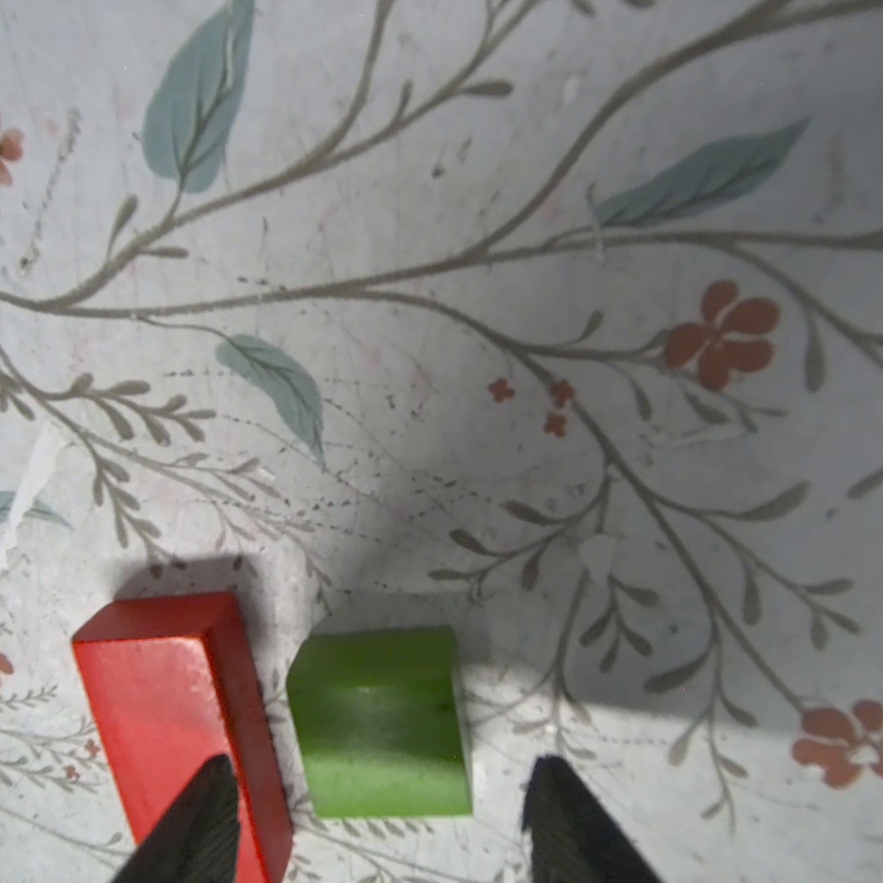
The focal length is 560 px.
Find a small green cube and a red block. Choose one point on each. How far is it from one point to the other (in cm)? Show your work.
Small green cube: at (373, 698), depth: about 9.7 cm
Red block: at (162, 653), depth: about 10.3 cm
Difference across the image: about 3.9 cm
Depth difference = 10.3 - 9.7 = 0.6 cm
Distance = sqrt(difference across the image^2 + depth difference^2) = sqrt(3.9^2 + 0.6^2) = 3.9 cm
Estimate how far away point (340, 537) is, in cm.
10.7
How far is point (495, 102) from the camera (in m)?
0.084
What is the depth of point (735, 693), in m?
0.104
